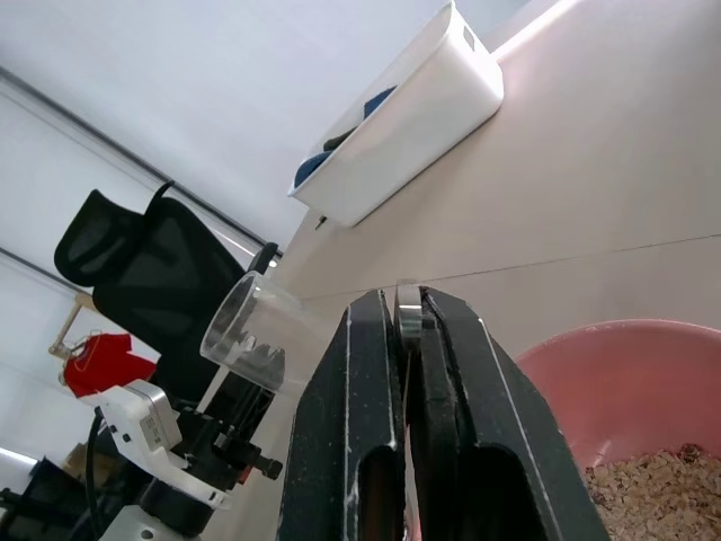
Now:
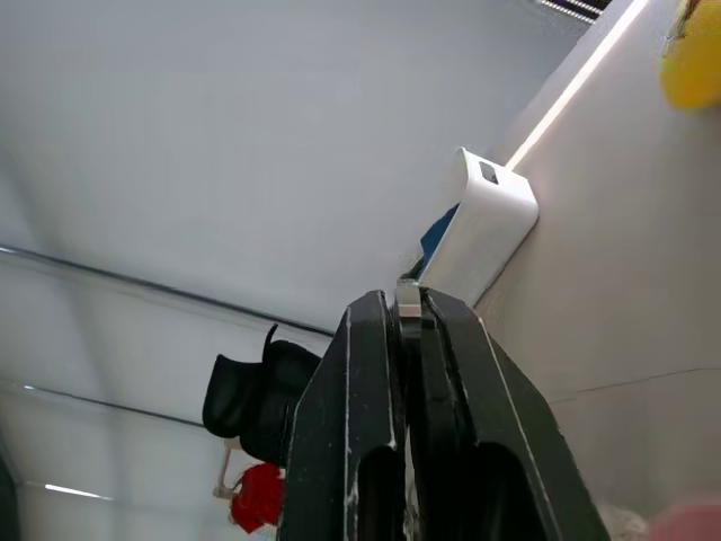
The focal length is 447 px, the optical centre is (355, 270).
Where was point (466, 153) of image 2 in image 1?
[454, 11]
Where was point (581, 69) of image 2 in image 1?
out of view
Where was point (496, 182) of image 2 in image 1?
[473, 51]
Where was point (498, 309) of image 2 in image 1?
[423, 195]
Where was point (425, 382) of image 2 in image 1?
on the gripper
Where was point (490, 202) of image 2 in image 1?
[461, 66]
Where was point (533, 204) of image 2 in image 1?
[497, 93]
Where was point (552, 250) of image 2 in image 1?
[504, 140]
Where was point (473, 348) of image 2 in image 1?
on the gripper
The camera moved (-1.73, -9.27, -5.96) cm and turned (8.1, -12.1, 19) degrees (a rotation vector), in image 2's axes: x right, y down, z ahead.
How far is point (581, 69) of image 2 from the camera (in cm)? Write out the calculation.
In image 1: out of view, so can't triangulate
Estimated depth ≈ 48.9 cm
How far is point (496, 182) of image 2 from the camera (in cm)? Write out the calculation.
In image 1: (473, 51)
Lens distortion: small
With the camera's turn undone = (473, 51) rotated by (-8.1, 12.1, -19) degrees = (498, 72)
Shift in y = 72 - 182 = -110 px
Pixels from centre = 72 - 270 = -198 px
Depth = (focal length × move down - pixels from centre × move ahead) / shift = (447 × (-9.27) - (-198) × (-5.96)) / (-110) = (-4143.69 - 1180.08) / (-110) = -5323.77 / (-110) = 48.4 cm
